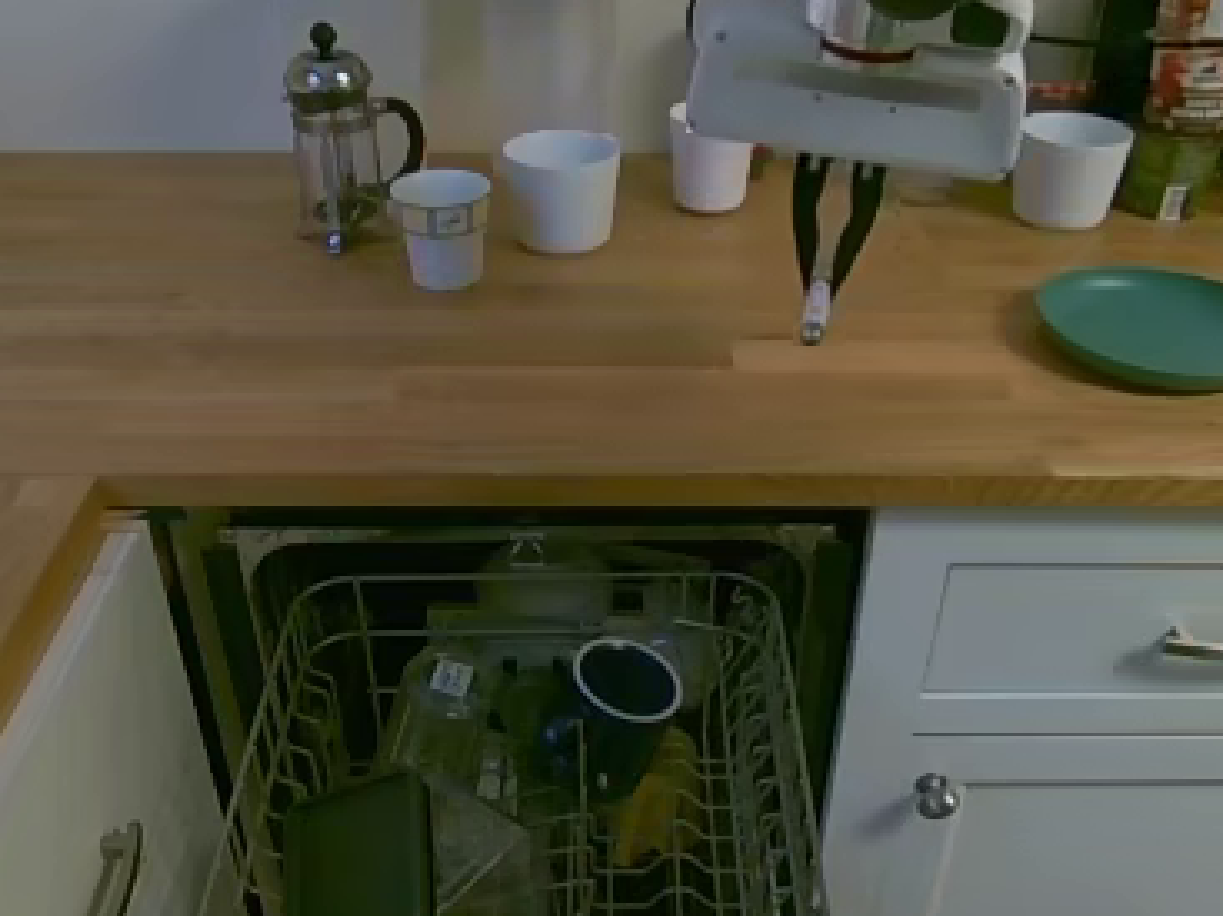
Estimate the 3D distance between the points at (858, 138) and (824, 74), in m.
0.042
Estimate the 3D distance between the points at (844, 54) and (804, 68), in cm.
3.1
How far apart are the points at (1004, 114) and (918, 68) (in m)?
0.057
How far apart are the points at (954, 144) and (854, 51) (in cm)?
8.4
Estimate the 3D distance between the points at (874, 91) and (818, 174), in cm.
6.2
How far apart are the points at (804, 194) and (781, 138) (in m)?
0.042
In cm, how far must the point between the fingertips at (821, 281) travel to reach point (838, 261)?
2.7
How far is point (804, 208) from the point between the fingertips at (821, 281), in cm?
5.9
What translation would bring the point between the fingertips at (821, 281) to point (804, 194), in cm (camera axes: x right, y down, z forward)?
-2.0, -4.2, -4.9
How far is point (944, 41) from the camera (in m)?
0.728
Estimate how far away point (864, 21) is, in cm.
72.4
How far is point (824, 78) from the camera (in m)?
0.777
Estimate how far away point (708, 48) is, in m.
0.780
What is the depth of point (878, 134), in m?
0.788
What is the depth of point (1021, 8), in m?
0.730
